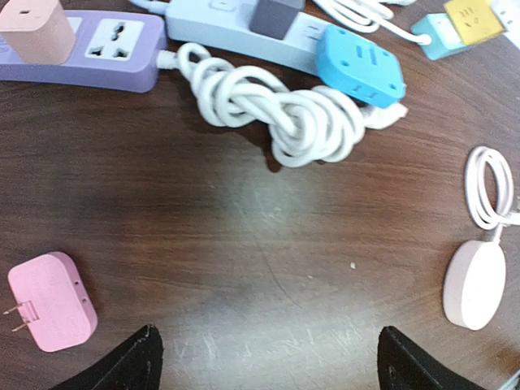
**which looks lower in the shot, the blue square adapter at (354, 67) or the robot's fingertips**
The robot's fingertips.

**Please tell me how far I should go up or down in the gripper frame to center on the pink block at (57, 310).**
Down: 3.5 centimetres.

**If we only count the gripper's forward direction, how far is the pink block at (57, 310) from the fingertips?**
About 3.0 centimetres.

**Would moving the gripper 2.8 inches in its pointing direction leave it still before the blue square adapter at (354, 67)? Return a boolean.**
True

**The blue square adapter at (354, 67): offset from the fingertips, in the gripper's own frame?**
Right: 5.5 centimetres, up: 10.3 centimetres and forward: 11.8 centimetres.

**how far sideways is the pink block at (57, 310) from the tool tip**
Left: 14.2 centimetres.

